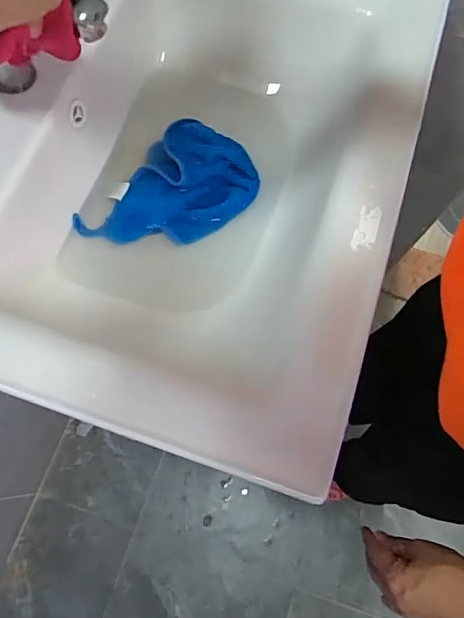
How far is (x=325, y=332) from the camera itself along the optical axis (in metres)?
0.463

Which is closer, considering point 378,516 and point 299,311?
point 299,311

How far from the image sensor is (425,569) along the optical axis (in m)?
0.412

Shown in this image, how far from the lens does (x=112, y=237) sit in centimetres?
55.3

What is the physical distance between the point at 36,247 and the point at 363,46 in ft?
1.478

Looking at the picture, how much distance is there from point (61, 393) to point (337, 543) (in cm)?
94.5

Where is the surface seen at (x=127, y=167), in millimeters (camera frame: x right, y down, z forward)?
(-135, -183, 600)

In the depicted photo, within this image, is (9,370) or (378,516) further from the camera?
(378,516)

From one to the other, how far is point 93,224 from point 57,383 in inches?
9.73

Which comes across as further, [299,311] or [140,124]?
[140,124]

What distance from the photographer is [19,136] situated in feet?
1.643

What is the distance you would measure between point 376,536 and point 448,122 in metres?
0.615

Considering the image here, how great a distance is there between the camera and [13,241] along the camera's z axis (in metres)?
0.483

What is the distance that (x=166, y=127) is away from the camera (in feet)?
1.977

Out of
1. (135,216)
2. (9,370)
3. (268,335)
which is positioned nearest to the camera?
(9,370)

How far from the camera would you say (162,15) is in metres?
0.566

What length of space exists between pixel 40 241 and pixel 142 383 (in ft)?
0.724

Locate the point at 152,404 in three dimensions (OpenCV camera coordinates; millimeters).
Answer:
(-68, 81, 394)

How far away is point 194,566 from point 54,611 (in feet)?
1.048

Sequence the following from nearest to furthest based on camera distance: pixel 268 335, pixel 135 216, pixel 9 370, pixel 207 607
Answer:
pixel 9 370
pixel 268 335
pixel 135 216
pixel 207 607

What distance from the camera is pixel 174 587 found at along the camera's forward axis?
3.525 ft

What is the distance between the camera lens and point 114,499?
1.123m

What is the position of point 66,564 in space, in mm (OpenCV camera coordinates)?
(-378, 585, 1061)
